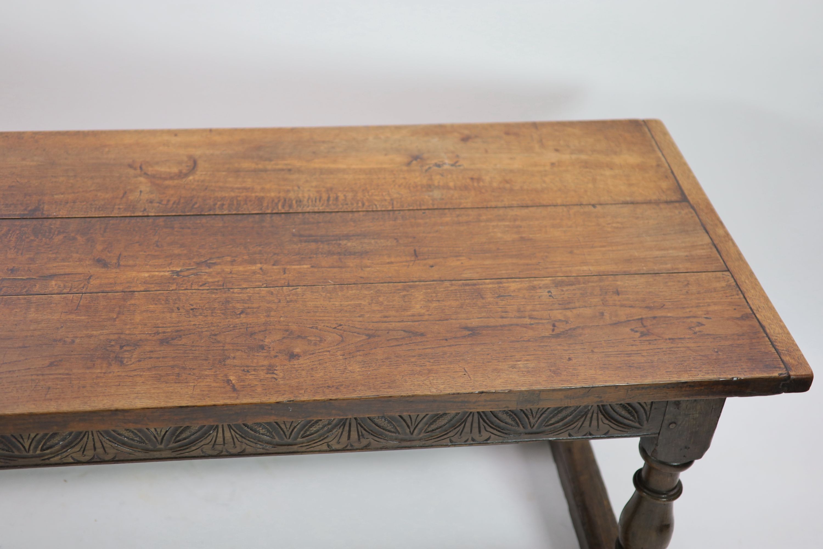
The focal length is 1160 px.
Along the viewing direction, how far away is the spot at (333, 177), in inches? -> 93.9 inches
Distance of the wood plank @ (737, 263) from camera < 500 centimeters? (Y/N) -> Y
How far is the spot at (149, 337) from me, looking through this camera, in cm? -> 200.8 centimeters
